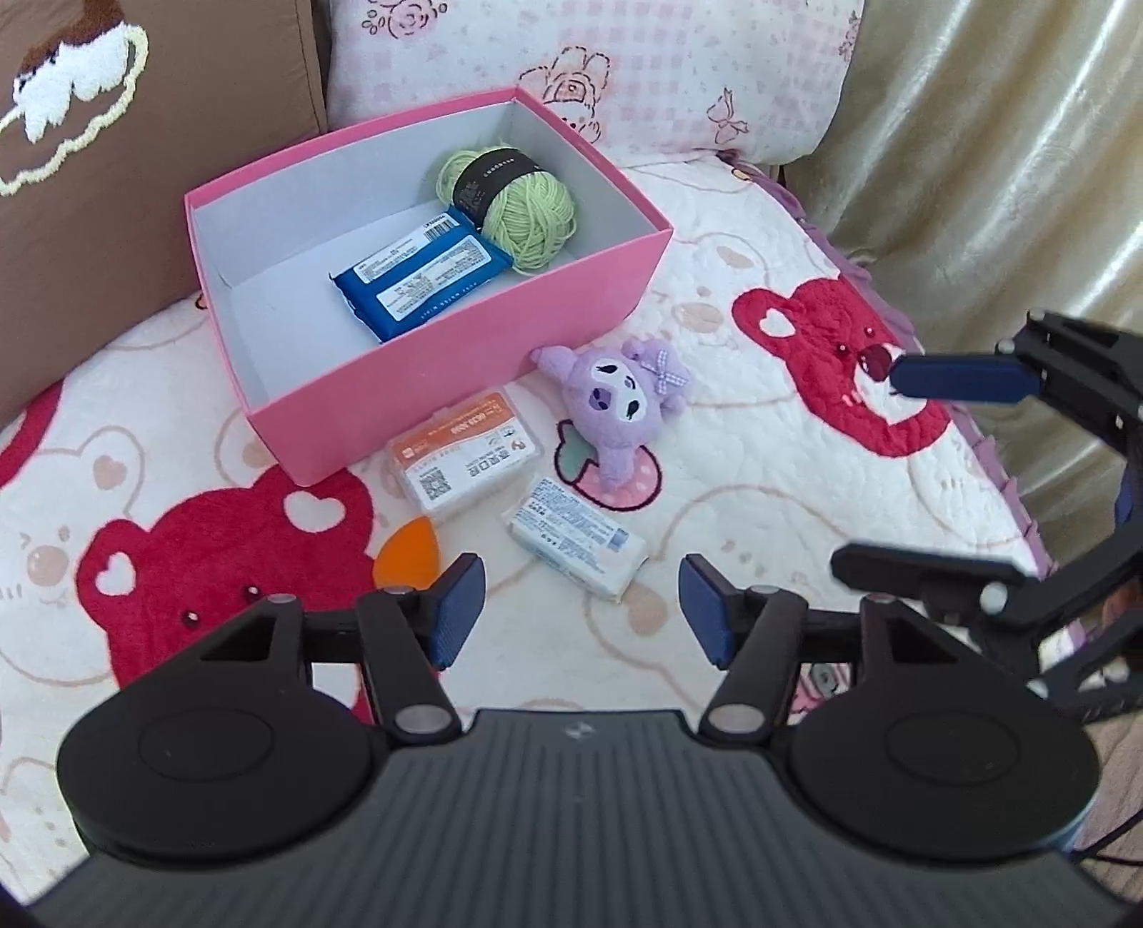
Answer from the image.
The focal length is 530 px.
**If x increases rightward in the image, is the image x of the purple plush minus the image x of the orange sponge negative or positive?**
Positive.

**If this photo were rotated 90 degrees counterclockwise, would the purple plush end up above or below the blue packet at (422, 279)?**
Above.

